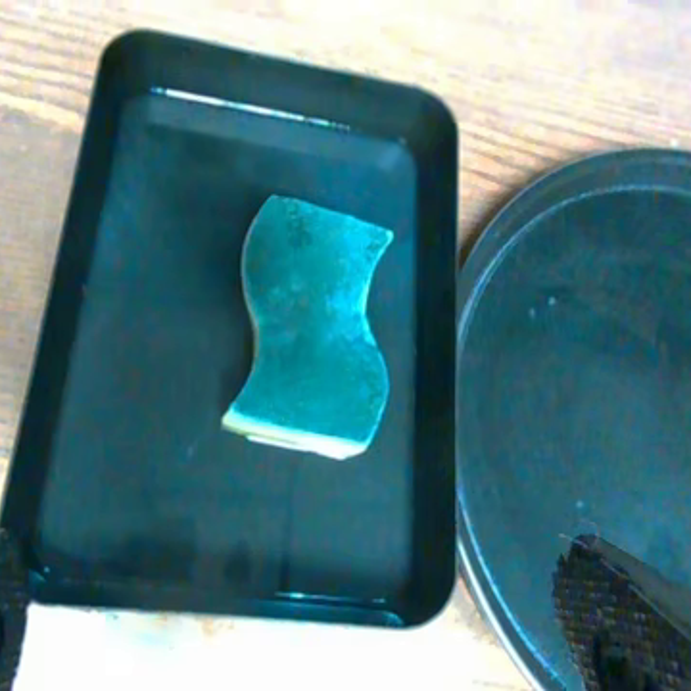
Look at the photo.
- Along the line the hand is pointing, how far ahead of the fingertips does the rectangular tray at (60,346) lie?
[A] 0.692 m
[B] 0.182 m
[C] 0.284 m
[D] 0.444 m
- B
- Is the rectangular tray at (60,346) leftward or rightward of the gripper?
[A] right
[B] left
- B
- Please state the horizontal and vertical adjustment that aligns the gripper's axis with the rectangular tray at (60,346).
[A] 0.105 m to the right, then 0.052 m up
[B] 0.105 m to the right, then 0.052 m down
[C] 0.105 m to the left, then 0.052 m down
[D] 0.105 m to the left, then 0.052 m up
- C
